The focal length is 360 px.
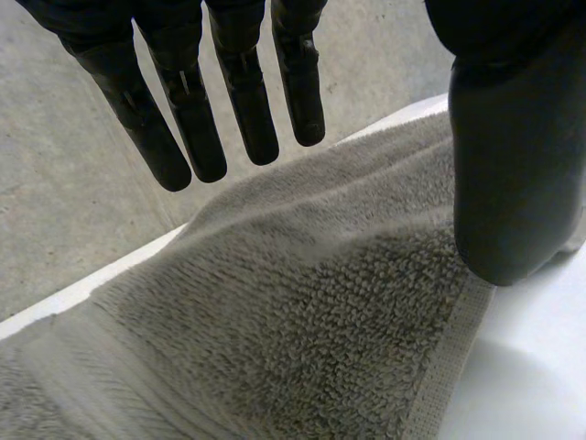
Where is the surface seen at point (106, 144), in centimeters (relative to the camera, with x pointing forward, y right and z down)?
(51.1, -26.8, -11.2)

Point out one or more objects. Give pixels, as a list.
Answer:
- towel (275, 311)

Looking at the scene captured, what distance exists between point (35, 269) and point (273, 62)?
50.5 cm

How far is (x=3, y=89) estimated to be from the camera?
44.4 cm

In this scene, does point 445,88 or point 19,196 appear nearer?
point 19,196

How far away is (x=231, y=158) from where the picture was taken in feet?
2.03

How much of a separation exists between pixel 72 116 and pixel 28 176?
0.321 ft

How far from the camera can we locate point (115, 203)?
1.705ft

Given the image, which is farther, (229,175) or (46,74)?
(229,175)

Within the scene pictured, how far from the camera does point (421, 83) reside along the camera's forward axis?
90.4cm

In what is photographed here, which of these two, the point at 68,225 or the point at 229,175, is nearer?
the point at 68,225

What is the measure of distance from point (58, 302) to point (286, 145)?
17.43 inches

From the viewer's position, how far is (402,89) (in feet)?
2.83

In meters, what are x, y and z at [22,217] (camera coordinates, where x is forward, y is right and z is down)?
(0.458, -0.350, -0.007)

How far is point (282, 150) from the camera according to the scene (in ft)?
2.23

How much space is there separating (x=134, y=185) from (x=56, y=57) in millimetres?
192

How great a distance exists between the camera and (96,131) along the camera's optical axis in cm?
50.4

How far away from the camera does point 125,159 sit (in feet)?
1.73
